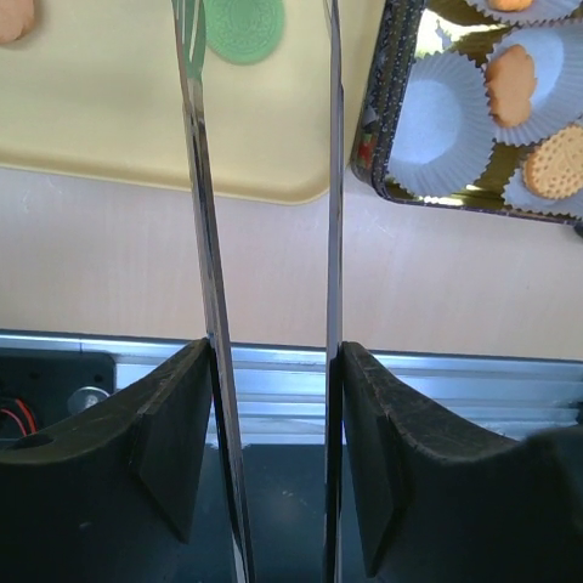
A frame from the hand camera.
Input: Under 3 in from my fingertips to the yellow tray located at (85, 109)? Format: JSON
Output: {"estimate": false}
